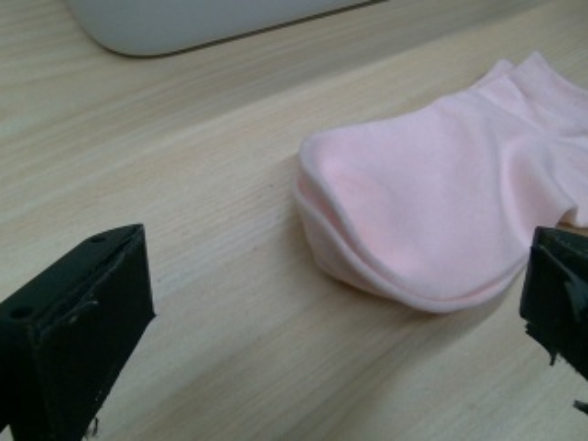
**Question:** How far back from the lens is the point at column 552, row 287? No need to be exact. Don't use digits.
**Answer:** eight centimetres

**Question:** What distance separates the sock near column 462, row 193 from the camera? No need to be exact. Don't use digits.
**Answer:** sixteen centimetres

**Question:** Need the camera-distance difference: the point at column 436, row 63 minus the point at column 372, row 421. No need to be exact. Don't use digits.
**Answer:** ten centimetres

